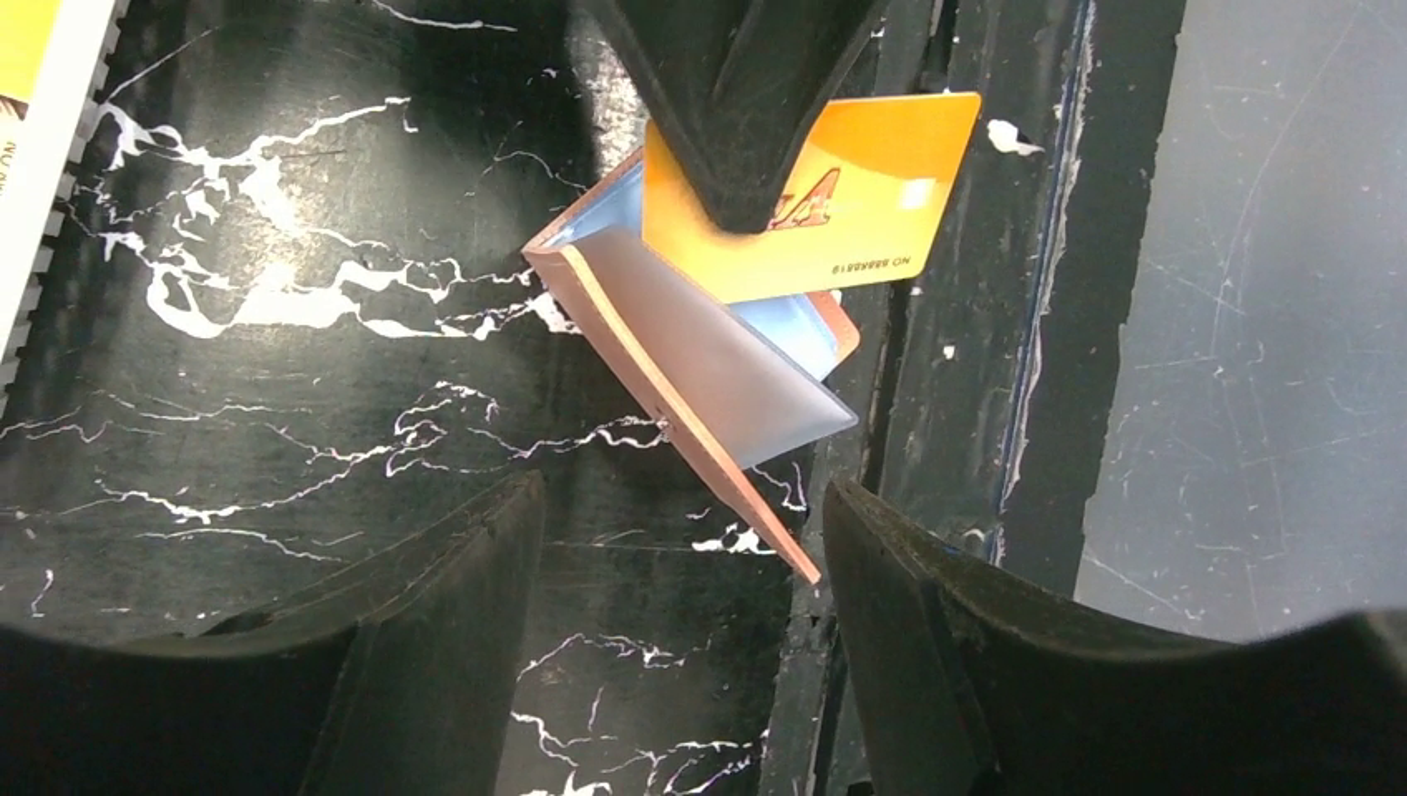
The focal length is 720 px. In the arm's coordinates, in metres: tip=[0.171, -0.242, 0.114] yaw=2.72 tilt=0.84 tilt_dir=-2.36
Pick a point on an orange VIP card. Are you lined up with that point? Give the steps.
Orange VIP card: pixel (856, 216)
Spot straight below the gripper: (572, 427)
Offset right in the image ≈ 0.059 m
Offset up in the image ≈ 0.063 m
Image right, in the arm's axes = (cos(yaw), sin(yaw)) = (cos(2.72), sin(2.72)) = (-0.912, 0.409)
Image up, in the arm's axes = (-sin(yaw), cos(yaw)) = (-0.409, -0.912)
Move = offset right × image right + offset up × image up = 0.059 × (-0.912, 0.409) + 0.063 × (-0.409, -0.912) = (-0.080, -0.033) m
Goal = tip + move = (0.171, -0.242) + (-0.080, -0.033) = (0.091, -0.275) m
Distance to move = √((-0.080)² + (-0.033)²) = 0.087 m
Lined up (within 0.02 m)? 0.087 ≥ 0.02, so no
